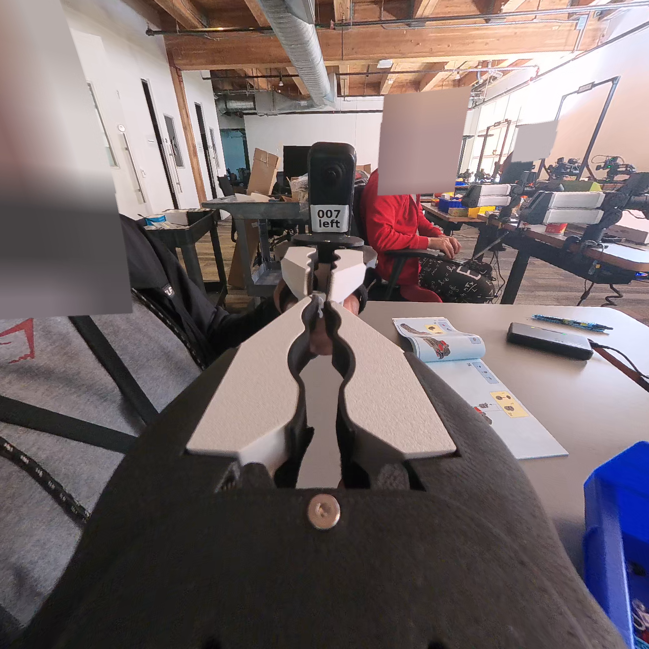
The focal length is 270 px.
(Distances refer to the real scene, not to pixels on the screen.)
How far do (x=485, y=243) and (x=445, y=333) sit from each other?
201.2 centimetres

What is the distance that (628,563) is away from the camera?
0.245m

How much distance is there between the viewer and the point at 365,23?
3694 millimetres

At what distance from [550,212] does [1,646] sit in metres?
1.591

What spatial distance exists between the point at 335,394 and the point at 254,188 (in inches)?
101.68

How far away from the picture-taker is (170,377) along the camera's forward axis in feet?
0.992

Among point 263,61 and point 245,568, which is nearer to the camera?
point 245,568

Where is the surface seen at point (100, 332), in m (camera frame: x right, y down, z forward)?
(-0.206, 0.007, 0.250)

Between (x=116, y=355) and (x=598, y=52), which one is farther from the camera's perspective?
(x=598, y=52)

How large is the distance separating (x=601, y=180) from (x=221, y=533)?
4.997 m

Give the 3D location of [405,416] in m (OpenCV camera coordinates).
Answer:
(0.022, 0.025, 0.073)

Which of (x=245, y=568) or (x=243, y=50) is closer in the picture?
(x=245, y=568)

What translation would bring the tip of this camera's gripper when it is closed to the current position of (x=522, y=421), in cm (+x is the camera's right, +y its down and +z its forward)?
(28.2, 15.2, 23.3)

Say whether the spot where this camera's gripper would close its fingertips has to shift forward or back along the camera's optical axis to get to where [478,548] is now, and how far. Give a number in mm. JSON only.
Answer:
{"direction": "back", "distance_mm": 106}

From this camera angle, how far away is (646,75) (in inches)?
133.60

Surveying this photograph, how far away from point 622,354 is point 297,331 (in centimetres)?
68.4

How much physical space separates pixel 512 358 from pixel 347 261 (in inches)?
18.34

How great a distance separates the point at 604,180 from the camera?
3.237 m

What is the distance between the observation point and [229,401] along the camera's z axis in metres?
0.076

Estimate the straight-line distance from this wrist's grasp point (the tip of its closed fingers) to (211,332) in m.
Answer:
0.355

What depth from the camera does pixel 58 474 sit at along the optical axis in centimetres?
19.6

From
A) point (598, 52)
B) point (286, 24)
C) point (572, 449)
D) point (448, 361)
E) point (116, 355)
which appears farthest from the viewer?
point (598, 52)

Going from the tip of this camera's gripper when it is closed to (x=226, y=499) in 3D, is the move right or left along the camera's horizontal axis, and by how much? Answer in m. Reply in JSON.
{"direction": "left", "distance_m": 0.017}

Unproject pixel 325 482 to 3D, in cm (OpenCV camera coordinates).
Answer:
(0.1, 18.5, 31.7)

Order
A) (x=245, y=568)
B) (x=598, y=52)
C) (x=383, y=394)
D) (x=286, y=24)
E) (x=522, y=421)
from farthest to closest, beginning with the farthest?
(x=598, y=52), (x=286, y=24), (x=522, y=421), (x=383, y=394), (x=245, y=568)

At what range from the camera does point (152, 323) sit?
30.8 cm

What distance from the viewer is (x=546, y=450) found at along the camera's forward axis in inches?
13.63
